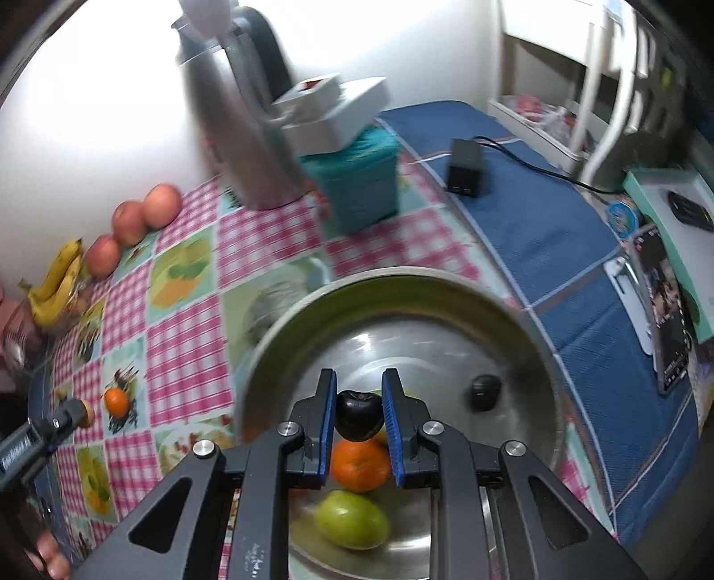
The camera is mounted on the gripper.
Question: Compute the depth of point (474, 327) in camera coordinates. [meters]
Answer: 0.194

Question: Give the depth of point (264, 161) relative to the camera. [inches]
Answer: 10.1

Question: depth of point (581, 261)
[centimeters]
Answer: 21.1

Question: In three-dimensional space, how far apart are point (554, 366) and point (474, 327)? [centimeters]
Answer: 6.9

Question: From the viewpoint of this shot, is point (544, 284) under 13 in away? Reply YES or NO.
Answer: YES

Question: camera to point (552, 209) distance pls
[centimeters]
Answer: 24.2

